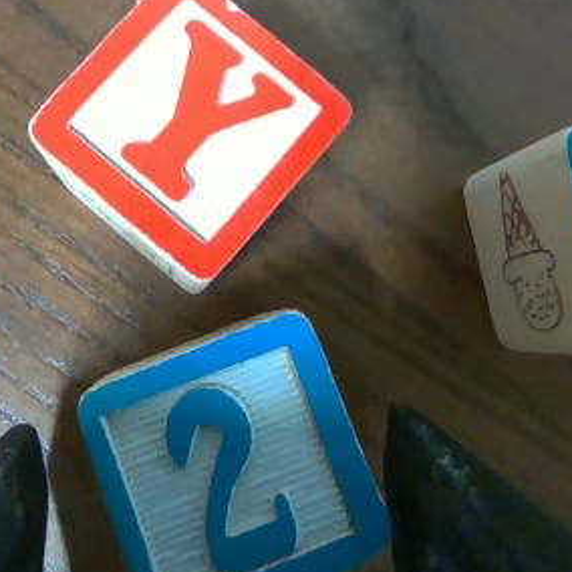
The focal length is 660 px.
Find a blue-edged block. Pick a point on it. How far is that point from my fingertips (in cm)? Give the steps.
Where the fingertips would meet: pixel (195, 477), depth ≈ 9.5 cm
Blue-edged block: pixel (250, 520), depth ≈ 7.3 cm
Forward = object depth - fingertip depth = 7.3 - 9.5 = -2.2 cm
Right of the fingertips ≈ 0.6 cm
Down from the fingertips ≈ -0.3 cm
Straight-line distance = √(forward² + right² + down²) = √((-2.2)² + 0.6² + (-0.3)²) = 2.3 cm
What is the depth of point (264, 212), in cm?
7.9
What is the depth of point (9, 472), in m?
0.081
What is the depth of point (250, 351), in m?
0.076
